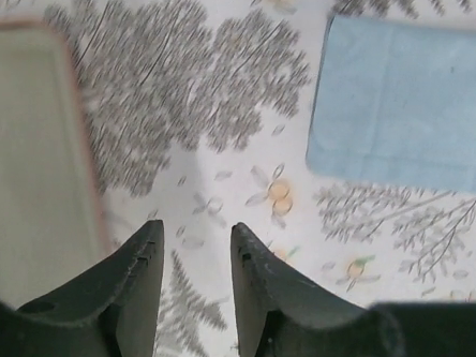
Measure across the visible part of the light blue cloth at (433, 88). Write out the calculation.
Physical span ~ 7.4 cm
Opposite edges: (423, 186), (439, 31)
Span in pixels = sqrt((439 - 423)**2 + (186 - 31)**2) = 156 px
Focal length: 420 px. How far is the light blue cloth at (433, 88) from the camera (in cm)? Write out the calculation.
Depth = focal length * physical span / span in pixels = 420 * 7.4 / 156 = 19.9 cm
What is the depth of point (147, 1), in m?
0.179
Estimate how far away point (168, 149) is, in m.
0.192
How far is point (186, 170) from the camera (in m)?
0.194
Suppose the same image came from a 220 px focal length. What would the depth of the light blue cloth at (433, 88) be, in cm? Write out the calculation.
Depth = focal length * physical span / span in pixels = 220 * 7.4 / 156 = 10.4 cm
